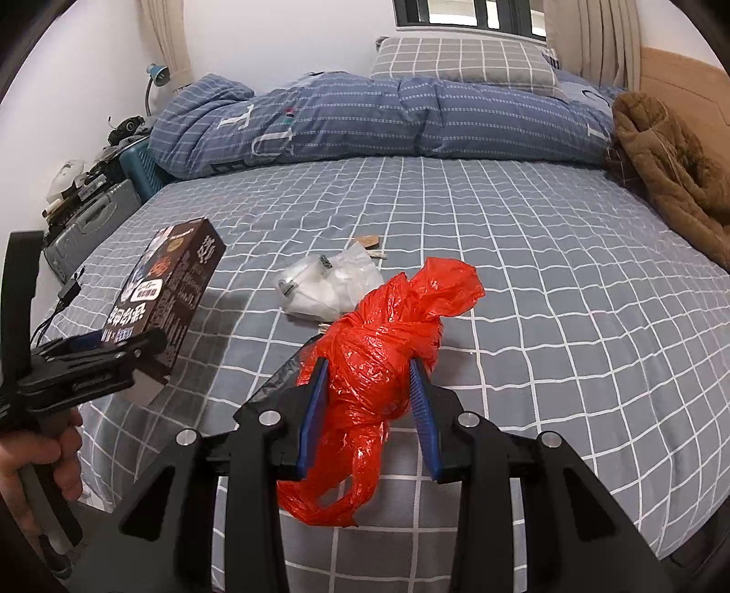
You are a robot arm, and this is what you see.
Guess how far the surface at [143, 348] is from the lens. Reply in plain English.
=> The surface at [143, 348] lies at roughly 14.8 cm from the camera.
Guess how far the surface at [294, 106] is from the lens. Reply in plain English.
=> The surface at [294, 106] lies at roughly 62.9 cm from the camera.
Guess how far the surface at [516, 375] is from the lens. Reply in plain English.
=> The surface at [516, 375] lies at roughly 21.0 cm from the camera.
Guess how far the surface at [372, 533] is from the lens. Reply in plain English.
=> The surface at [372, 533] lies at roughly 12.9 cm from the camera.
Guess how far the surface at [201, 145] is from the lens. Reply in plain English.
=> The surface at [201, 145] lies at roughly 74.4 cm from the camera.
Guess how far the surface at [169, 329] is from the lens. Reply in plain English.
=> The surface at [169, 329] lies at roughly 18.1 cm from the camera.
